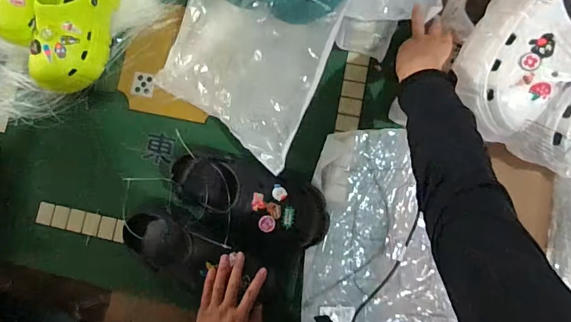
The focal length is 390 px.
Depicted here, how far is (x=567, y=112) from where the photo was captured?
1.826 feet

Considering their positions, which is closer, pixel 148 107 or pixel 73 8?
pixel 73 8

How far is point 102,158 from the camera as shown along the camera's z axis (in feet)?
2.268

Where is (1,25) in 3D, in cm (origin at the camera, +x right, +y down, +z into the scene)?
(-52.5, -24.9, 66.6)

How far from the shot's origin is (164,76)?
69.8cm

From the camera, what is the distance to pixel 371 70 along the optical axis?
2.277 feet

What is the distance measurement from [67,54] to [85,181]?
0.227 metres

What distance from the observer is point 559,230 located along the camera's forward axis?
0.665 m

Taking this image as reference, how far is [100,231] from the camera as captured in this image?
27.16 inches

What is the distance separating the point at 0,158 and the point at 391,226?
722 millimetres

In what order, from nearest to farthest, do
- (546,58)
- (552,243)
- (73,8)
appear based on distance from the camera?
(546,58)
(73,8)
(552,243)

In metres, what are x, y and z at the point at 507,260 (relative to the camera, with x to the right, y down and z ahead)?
(0.171, 0.076, 0.326)

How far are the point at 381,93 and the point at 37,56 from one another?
59.2cm

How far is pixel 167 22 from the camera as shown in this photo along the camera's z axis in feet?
2.328

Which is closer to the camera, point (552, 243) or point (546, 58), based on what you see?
point (546, 58)

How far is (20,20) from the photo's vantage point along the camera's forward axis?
663 millimetres

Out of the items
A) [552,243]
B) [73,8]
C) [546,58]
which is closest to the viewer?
[546,58]

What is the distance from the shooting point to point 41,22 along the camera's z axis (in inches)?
23.85

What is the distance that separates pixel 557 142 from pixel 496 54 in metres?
0.151

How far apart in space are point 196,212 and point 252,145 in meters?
0.136

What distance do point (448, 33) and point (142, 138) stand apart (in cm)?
53.8

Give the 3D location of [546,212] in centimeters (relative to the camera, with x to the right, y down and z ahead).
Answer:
(42.3, 8.3, 68.6)

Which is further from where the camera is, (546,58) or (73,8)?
(73,8)
